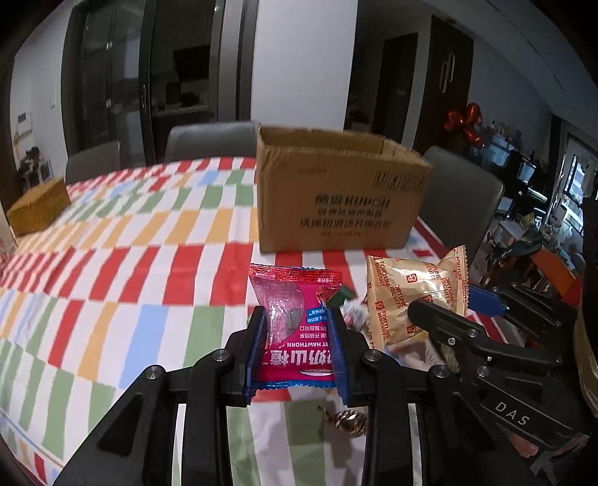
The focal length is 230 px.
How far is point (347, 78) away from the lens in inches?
41.93

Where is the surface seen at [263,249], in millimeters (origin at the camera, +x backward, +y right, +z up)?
(-307, -44, 6)

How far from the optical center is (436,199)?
0.692 meters

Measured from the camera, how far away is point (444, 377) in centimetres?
5.9

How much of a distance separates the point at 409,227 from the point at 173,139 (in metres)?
0.798

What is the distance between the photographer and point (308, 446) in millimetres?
137

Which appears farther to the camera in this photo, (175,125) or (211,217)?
(175,125)

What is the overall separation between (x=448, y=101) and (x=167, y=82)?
381.4 cm

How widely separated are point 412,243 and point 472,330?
302 mm

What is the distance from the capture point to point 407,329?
131 mm

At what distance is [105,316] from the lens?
0.202 m

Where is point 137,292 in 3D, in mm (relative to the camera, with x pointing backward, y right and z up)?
(-238, -201, -48)

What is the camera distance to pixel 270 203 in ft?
0.850

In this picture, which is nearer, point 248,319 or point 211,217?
point 248,319

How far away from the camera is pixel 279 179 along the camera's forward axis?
0.241m

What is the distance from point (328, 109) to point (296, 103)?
0.649ft

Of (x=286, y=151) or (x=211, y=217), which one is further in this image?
(x=211, y=217)
